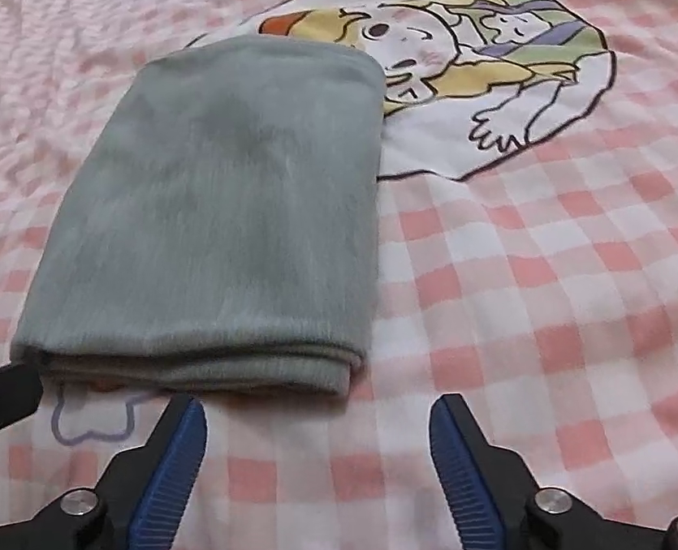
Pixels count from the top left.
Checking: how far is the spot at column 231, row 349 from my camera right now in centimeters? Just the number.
16.0
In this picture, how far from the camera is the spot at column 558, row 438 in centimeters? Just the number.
14.5
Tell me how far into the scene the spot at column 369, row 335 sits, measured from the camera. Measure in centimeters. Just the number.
16.5
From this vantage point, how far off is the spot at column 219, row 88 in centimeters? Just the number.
23.2
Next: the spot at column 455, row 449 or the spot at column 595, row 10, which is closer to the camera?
spot at column 455, row 449
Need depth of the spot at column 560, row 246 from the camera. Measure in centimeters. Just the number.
18.4
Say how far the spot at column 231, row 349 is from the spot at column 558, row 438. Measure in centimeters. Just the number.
11.1
